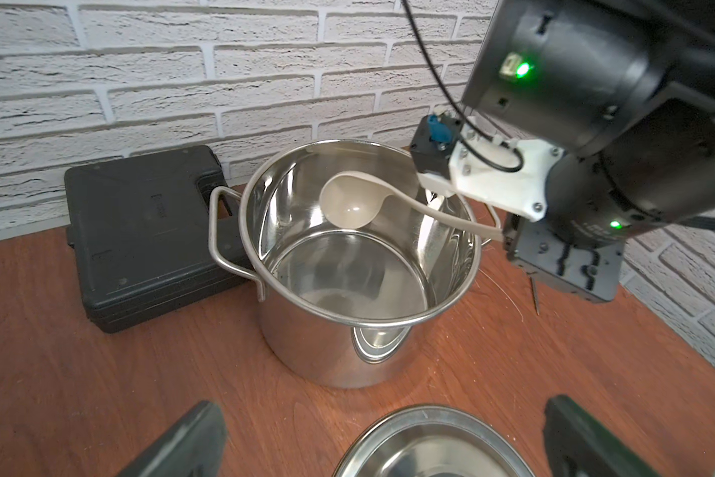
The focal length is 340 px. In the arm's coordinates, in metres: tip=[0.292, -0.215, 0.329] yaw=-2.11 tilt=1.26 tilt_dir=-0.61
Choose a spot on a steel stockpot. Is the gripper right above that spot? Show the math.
Steel stockpot: at (328, 356)
Where the gripper would land: below the image
Offset right in the image ~ -0.002 m
Offset up in the image ~ 0.120 m
Image right, in the arm's axes = (cos(yaw), sin(yaw)) = (cos(-2.11), sin(-2.11)) = (-0.513, -0.858)
Image up, in the arm's axes = (-sin(yaw), cos(yaw)) = (0.858, -0.513)
Move = offset right * image right + offset up * image up = -0.002 * (-0.513, -0.858) + 0.120 * (0.858, -0.513) = (0.104, -0.060) m
New position = tip + move = (0.292, -0.215) + (0.104, -0.060) = (0.396, -0.275) m
Length of the move = sqrt(0.104**2 + (-0.060)**2) = 0.120 m
Lined up (within 0.02 m)? 0.120 >= 0.02, so no
